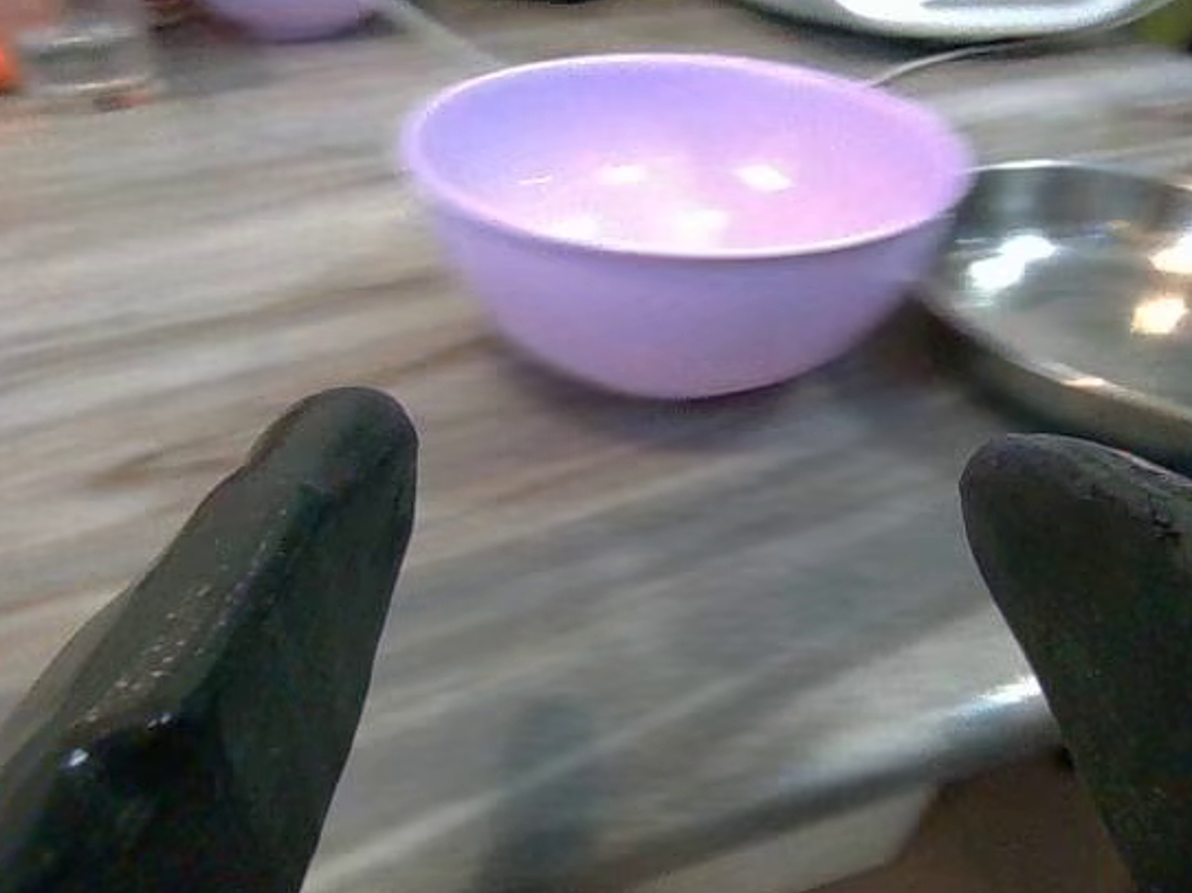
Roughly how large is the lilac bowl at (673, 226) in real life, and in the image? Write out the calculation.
Actual size ≈ 11.2 cm
Opposite edges: (438, 226), (944, 226)
Size in the image = 944 - 438 = 506 px
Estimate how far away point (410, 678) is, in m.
0.158
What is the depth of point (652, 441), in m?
0.214
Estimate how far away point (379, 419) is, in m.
0.092
